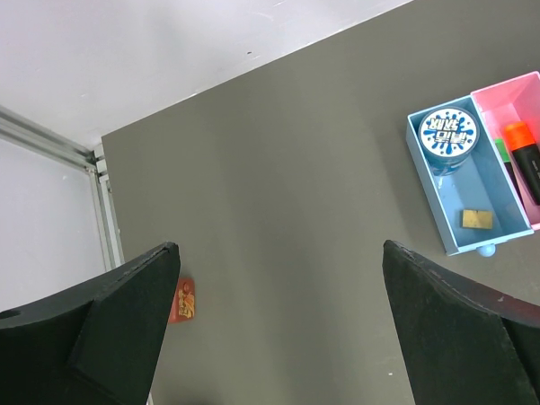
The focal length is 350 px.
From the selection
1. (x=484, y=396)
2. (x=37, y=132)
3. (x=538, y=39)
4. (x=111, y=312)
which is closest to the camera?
(x=484, y=396)

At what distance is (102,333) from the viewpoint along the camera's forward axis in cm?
8.9

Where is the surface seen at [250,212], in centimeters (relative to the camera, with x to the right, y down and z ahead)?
(-2.8, 1.4, 50.7)

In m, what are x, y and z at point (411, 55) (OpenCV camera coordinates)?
(0.205, -0.213, 0.500)

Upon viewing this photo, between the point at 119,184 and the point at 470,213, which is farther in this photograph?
the point at 119,184

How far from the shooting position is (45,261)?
485mm

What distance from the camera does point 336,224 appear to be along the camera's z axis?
1.550 feet

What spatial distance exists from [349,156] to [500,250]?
8.69 inches

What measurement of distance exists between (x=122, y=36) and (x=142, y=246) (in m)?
0.291

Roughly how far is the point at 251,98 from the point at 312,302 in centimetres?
31.8

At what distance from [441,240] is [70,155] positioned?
1.918ft

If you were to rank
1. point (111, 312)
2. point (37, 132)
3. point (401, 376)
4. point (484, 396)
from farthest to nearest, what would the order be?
1. point (37, 132)
2. point (401, 376)
3. point (111, 312)
4. point (484, 396)

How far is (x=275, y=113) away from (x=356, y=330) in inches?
12.87

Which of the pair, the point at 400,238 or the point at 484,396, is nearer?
the point at 484,396

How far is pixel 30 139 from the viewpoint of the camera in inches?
20.33

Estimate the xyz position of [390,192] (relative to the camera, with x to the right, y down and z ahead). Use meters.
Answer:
(0.161, -0.013, 0.465)

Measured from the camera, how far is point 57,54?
43.0 centimetres

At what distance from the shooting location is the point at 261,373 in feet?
1.487

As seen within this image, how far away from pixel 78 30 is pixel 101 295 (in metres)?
0.430

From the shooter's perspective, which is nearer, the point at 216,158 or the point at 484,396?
the point at 484,396

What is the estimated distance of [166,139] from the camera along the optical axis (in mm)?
570

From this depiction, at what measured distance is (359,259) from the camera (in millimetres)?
455

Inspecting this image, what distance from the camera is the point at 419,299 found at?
0.352ft
